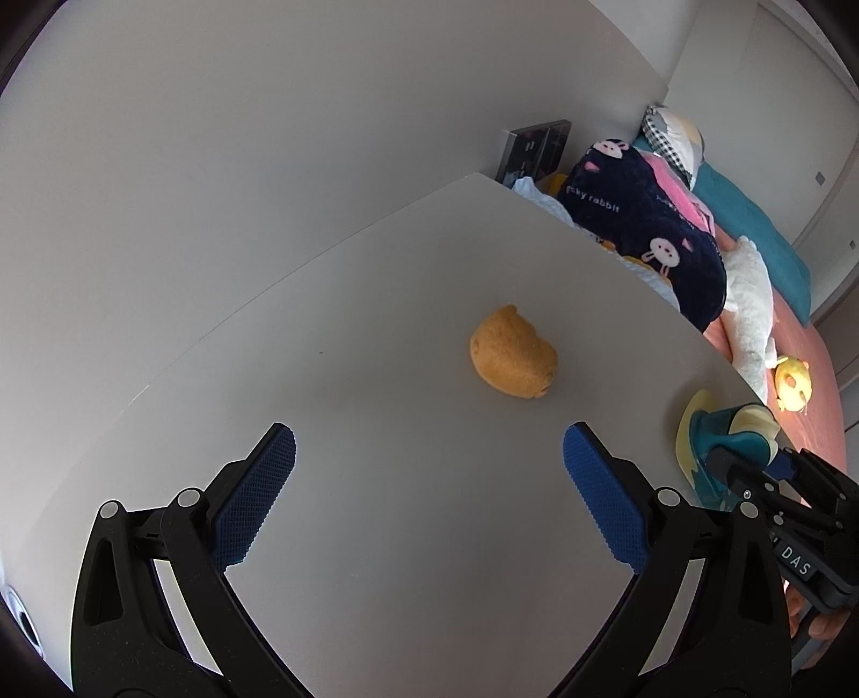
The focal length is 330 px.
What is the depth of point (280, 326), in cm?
16.4
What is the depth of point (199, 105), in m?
0.077
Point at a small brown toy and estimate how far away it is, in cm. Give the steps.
Pixel: (517, 362)
Opposite edges: (486, 382), (537, 335)
Span in the image = sqrt((537 - 486)^2 + (382 - 335)^2) = 69 px
True span: about 3.2 cm
Distance from the camera = focal length * true span / span in the image = 330 * 3.2 / 69 = 15.3 cm
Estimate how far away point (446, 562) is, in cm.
11.7
